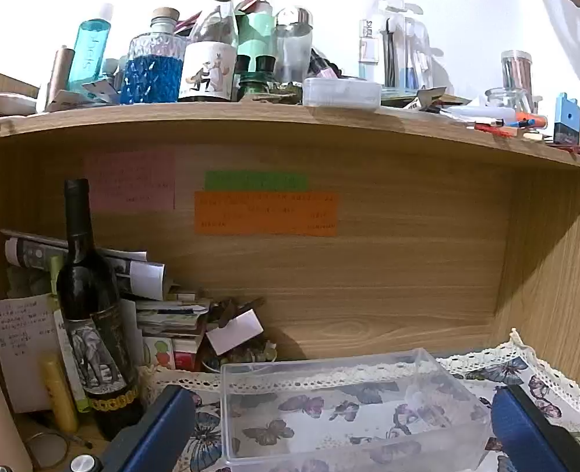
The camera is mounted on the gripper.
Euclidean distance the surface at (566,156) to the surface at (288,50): 0.341 m
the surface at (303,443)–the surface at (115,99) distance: 0.405 m
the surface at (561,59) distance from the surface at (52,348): 0.871 m
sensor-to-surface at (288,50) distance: 0.375 m
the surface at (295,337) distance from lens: 0.541 m
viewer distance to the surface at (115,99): 0.305 m
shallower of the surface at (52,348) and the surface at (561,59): The surface at (52,348)
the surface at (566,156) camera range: 0.316 m
